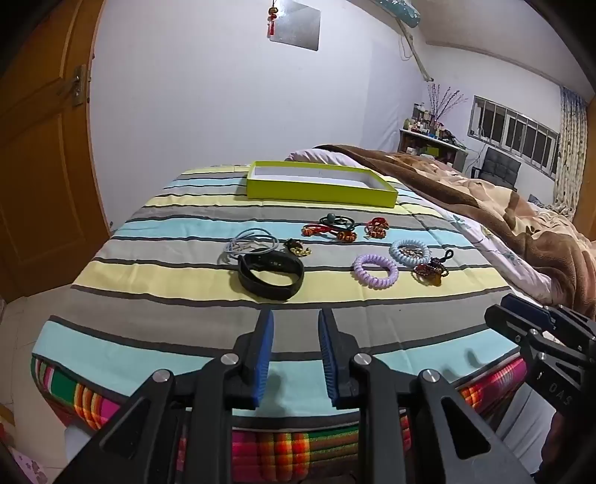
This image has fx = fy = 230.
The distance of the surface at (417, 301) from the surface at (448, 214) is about 48.6 centimeters.
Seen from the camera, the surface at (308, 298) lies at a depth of 20.2 centimeters.
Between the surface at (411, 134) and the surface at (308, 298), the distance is 266.2 centimeters.
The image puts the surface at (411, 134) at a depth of 205.7 centimeters.
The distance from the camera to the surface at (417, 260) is 25.4 centimeters.
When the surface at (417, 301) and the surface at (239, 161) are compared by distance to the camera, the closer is the surface at (417, 301).
